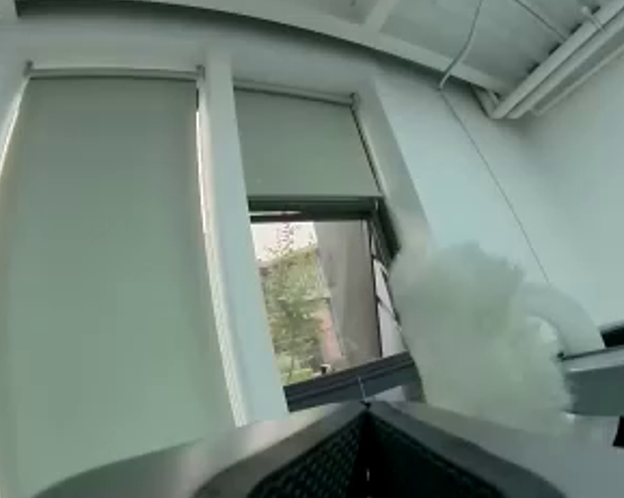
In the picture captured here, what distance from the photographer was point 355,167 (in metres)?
1.541

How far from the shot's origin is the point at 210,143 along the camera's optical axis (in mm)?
1091

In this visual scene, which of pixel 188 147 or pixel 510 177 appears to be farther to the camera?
pixel 510 177

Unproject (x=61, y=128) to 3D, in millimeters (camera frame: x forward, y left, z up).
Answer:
(1087, 978, 457)

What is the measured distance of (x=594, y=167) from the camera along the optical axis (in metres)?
1.707

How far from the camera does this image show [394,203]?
1476 mm

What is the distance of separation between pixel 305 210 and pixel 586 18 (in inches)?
89.26

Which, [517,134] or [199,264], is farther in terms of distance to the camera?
[517,134]

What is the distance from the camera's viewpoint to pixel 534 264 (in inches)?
58.66

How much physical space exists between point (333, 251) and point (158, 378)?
0.944 meters

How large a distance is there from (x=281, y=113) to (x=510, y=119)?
1.831 meters

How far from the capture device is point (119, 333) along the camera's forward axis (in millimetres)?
931

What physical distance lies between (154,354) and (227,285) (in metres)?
0.325

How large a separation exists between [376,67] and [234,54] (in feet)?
2.567

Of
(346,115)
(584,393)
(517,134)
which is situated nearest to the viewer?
(584,393)

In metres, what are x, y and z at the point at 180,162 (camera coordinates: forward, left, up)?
(1.210, 0.508, 0.328)

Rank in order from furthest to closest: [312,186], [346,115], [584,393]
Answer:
1. [346,115]
2. [312,186]
3. [584,393]

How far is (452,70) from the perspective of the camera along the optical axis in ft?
5.711

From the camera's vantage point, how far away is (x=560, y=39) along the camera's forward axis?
168.1cm

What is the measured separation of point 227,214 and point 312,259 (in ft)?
1.951

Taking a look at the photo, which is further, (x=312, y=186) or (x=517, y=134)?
(x=517, y=134)

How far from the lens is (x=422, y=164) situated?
4.705ft

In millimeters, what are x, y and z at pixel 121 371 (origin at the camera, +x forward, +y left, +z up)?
(892, 571, -362)
